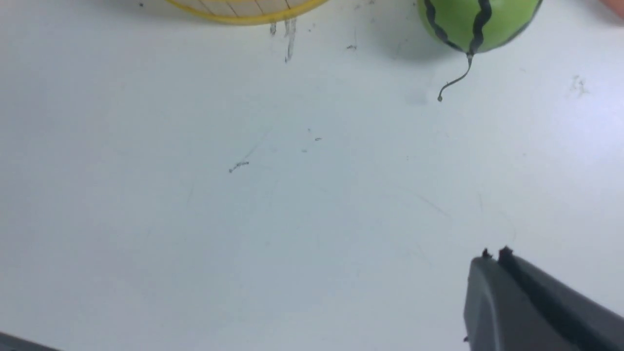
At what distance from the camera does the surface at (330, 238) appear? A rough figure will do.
33 centimeters
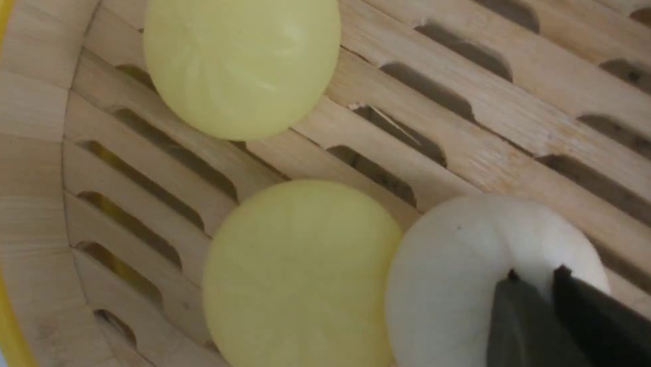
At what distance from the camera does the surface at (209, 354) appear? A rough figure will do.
19 centimeters
